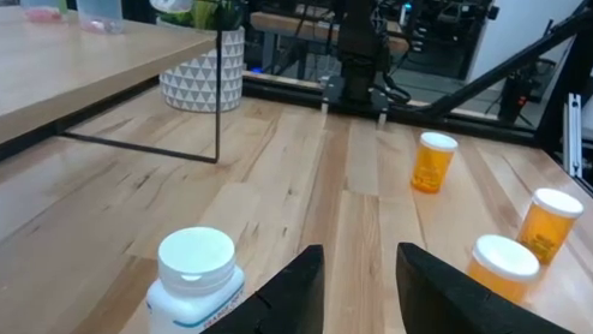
<question>After spinning the image a half circle, would the white cap at (503, 256) lie right or left of centre?
A: right
B: left</question>
<answer>B</answer>
<question>Assuming the orange white-capped bottle at (436, 151) and the white bottle at (196, 290) were identical in real size, which would cover more pixels, the white bottle at (196, 290) or the orange white-capped bottle at (436, 151)?
A: the orange white-capped bottle
B: the white bottle</question>
<answer>B</answer>
<question>If the camera may only move in a straight line, which of the white bottle at (196, 290) or the orange white-capped bottle at (436, 151) is the longer trip to bump?
A: the orange white-capped bottle
B: the white bottle</question>
<answer>A</answer>
<question>If I flick the potted plant sideways toward whichever left-or-right border of the image is farthest, does it go right or left?
A: left
B: right</question>
<answer>B</answer>
<question>Suppose a person claims the potted plant is farther from the lens than the white cap at (503, 256). Is that person right or wrong?
A: right
B: wrong</question>
<answer>A</answer>
<question>Of the potted plant or the orange white-capped bottle at (436, 151), which one would someone be wrong to call the one on the right in this photo?
A: the orange white-capped bottle
B: the potted plant</question>
<answer>B</answer>
